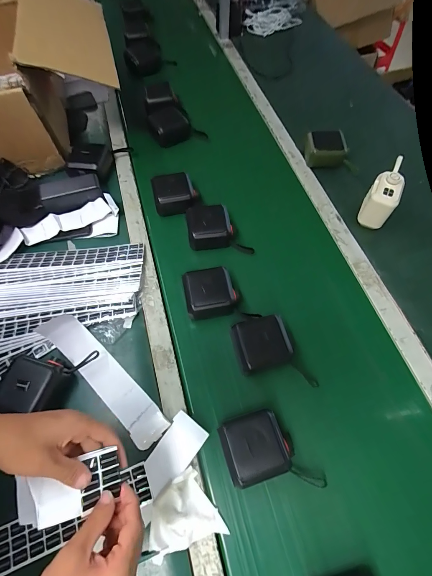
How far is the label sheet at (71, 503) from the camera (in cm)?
32.0
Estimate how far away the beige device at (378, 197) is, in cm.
66.2
